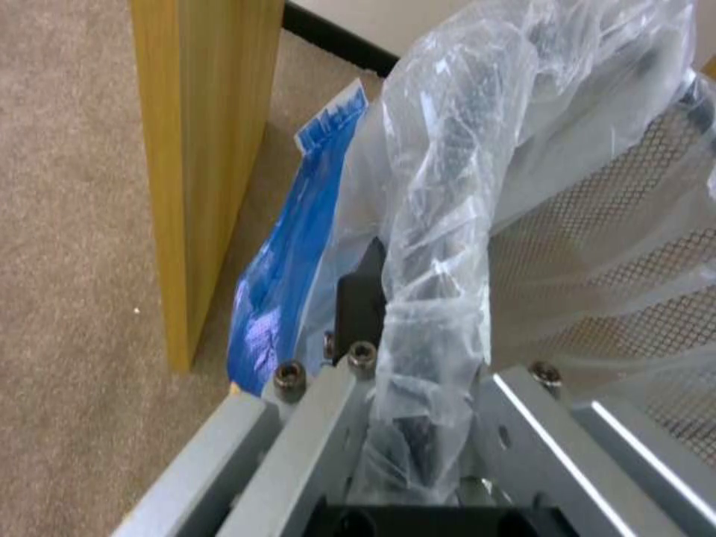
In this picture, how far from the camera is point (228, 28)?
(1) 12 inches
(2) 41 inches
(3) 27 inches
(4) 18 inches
1
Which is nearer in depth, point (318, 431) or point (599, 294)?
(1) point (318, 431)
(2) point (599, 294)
1
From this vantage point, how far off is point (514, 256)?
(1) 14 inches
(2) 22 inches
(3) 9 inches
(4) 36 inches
3
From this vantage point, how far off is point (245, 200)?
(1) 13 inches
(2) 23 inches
2
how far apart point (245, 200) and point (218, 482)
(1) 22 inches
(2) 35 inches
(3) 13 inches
1
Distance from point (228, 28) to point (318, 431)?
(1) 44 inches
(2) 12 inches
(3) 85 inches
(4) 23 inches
2
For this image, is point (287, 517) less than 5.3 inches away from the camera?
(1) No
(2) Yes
2
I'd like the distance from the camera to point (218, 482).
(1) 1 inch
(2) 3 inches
2
